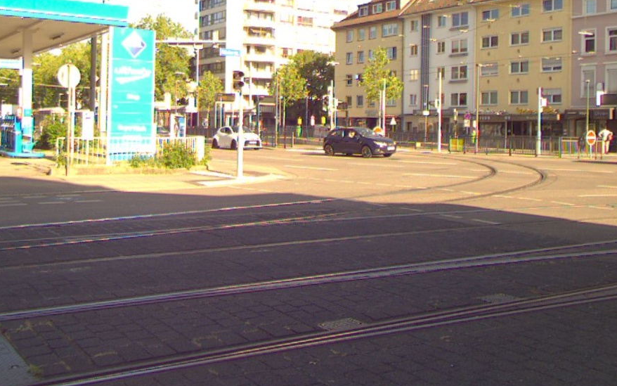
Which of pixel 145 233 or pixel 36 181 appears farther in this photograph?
pixel 36 181

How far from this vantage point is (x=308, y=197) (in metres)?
12.4

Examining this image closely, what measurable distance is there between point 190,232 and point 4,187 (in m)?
7.65

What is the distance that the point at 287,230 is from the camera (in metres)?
8.59

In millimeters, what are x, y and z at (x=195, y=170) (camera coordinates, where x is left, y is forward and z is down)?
(3117, 18775, -590)

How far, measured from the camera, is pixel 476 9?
73.4 metres

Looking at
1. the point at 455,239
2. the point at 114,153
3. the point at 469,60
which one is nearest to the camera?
the point at 455,239

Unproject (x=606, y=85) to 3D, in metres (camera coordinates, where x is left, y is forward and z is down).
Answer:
(-25.79, 63.39, -9.19)

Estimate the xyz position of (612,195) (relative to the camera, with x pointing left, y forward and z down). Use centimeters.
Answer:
(-592, 1454, -2)

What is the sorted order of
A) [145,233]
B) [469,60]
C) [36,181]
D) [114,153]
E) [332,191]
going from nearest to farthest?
[145,233]
[332,191]
[36,181]
[114,153]
[469,60]

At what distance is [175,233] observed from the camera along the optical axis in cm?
804

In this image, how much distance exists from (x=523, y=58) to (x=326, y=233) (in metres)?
65.5

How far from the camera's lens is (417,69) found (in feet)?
263

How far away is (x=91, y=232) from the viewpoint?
822 cm

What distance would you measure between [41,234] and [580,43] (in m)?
64.9

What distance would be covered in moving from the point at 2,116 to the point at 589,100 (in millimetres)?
53564

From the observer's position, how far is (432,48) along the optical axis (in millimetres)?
78418

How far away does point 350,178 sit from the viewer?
17780mm

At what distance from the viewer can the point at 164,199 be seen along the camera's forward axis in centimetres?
1195

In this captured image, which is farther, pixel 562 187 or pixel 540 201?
pixel 562 187

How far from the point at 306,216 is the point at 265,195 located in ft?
8.24

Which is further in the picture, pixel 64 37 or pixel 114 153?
pixel 64 37

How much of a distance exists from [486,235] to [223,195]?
220 inches
